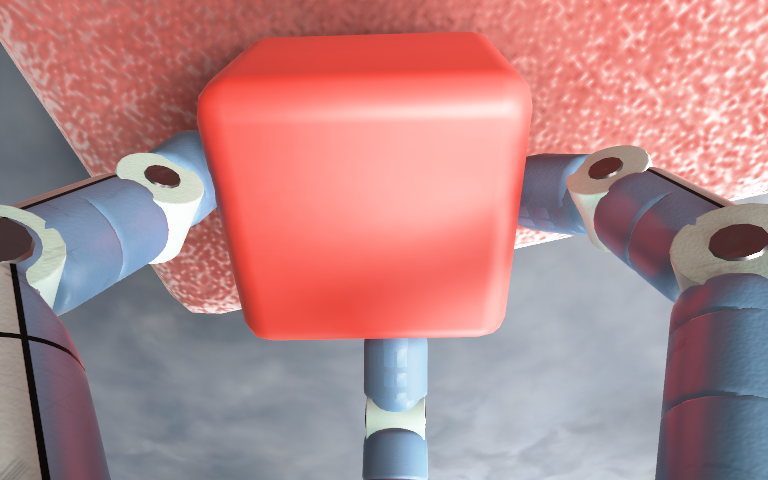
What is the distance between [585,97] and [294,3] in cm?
9.8

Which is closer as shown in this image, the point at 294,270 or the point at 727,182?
the point at 294,270

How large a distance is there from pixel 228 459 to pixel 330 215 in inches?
11.94

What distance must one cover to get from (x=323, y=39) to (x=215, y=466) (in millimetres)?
326

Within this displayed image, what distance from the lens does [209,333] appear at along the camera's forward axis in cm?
27.9

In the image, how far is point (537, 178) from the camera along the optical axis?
0.362 feet

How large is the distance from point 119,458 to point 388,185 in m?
0.35

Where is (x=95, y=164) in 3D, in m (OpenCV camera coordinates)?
(-0.105, -0.027, 0.180)

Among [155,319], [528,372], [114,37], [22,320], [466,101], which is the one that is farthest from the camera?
[528,372]

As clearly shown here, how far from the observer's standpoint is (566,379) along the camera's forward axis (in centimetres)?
29.9

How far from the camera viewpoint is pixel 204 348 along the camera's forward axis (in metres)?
0.29

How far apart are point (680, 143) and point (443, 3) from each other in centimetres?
9.7

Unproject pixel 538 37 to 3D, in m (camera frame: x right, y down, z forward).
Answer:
(0.048, -0.063, 0.153)

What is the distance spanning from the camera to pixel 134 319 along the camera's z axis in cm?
27.3

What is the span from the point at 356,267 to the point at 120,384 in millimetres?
258

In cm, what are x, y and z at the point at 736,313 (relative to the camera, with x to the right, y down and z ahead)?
(4.4, 0.9, 6.1)

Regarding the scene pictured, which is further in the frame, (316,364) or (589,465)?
(589,465)

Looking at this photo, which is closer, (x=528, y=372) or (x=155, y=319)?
(x=155, y=319)

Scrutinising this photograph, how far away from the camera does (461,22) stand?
15.1 cm

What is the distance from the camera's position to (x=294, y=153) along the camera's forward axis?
3.93 inches

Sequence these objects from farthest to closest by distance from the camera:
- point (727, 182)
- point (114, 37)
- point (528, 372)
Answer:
point (528, 372)
point (727, 182)
point (114, 37)

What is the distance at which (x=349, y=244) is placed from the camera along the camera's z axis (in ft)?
0.37

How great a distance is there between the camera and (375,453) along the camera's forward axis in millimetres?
131
